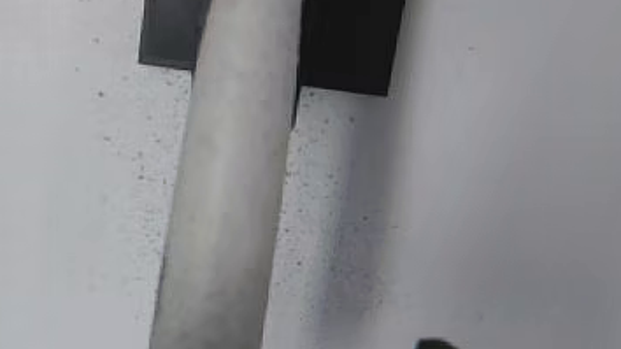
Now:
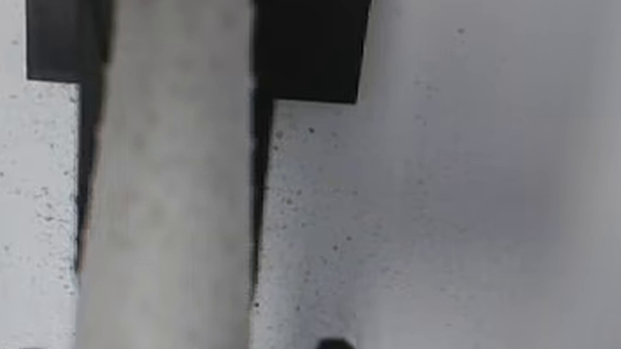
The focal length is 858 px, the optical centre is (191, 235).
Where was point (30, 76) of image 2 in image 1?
[140, 61]
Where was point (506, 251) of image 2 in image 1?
[505, 232]
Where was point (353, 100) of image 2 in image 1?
[385, 93]
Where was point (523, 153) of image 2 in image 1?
[520, 149]
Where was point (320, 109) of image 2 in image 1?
[359, 103]
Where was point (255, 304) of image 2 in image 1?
[297, 263]
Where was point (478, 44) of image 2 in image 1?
[484, 59]
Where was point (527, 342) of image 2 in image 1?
[522, 314]
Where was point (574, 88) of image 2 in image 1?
[560, 99]
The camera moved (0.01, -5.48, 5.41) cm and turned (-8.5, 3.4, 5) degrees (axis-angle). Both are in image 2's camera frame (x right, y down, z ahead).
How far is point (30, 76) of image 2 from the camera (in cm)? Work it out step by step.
Match in image 1: (140, 61)
Lens distortion: small
Corrected for the turn = (140, 61) rotated by (8.5, -3.4, -5) degrees = (64, -70)
Shift in y = -70 - 76 = -146 px
Pixels from centre = -70 - 235 = -305 px
Depth = (focal length × move down - pixels from centre × move ahead) / shift = (858 × (-5.48) - (-305) × 5.41) / (-146) = (-4701.84 - (-1650.05)) / (-146) = -3051.79 / (-146) = 20.9 cm
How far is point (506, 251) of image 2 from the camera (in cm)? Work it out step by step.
Match in image 1: (505, 232)
Lens distortion: small
Corrected for the turn = (505, 232) rotated by (8.5, -3.4, -5) degrees = (445, 80)
Shift in y = 80 - 251 = -171 px
Pixels from centre = 80 - 235 = -155 px
Depth = (focal length × move down - pixels from centre × move ahead) / shift = (858 × (-5.48) - (-155) × 5.41) / (-171) = (-4701.84 - (-838.55)) / (-171) = -3863.29 / (-171) = 22.6 cm
